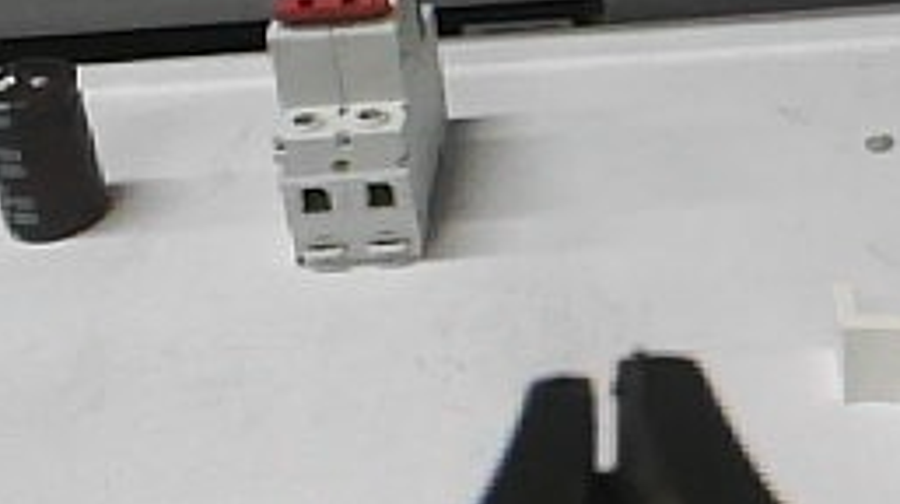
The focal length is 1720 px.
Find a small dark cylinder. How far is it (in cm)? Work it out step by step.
Location: (29, 113)
Endpoints: (15, 61), (61, 237)
Apparent span = √((61 - 15)² + (237 - 61)²) = 182 px
Real span ≈ 5.2 cm
Depth = focal length × real span / apparent span = 1720 × 5.2 / 182 = 49.1 cm
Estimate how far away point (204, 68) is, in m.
0.591
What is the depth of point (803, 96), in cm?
53.7
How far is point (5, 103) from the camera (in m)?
0.478
